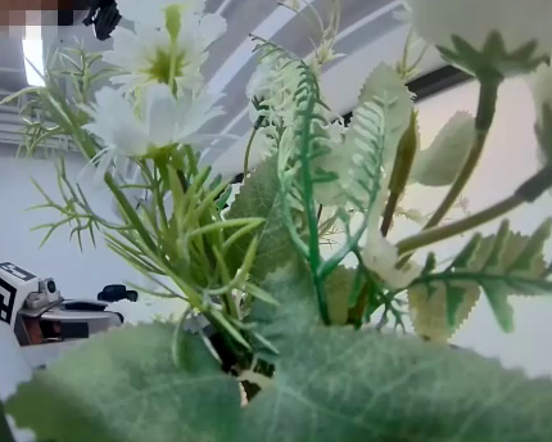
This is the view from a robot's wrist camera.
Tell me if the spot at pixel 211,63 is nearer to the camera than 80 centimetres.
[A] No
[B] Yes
B
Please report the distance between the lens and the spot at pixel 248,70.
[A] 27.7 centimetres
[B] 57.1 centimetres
B
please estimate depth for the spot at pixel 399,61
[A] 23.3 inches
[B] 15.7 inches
B
